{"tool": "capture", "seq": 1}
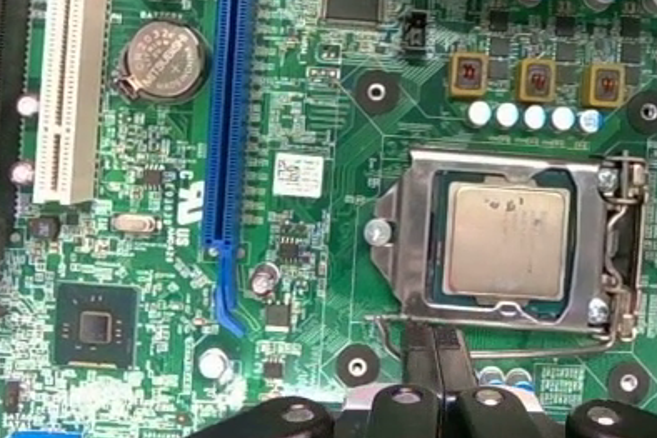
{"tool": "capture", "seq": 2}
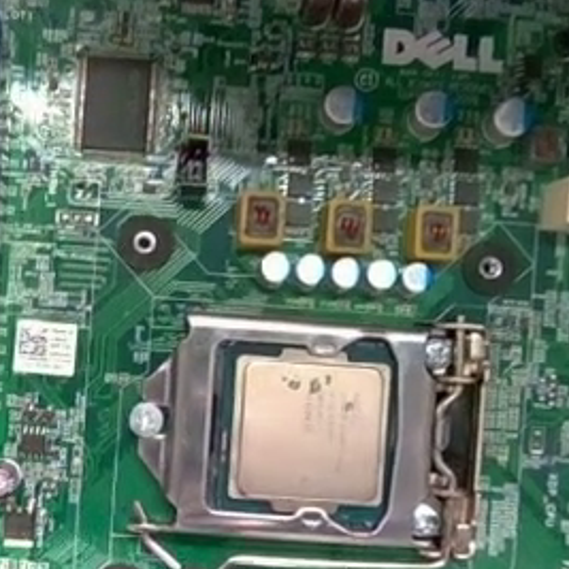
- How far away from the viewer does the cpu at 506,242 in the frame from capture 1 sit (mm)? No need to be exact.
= 176
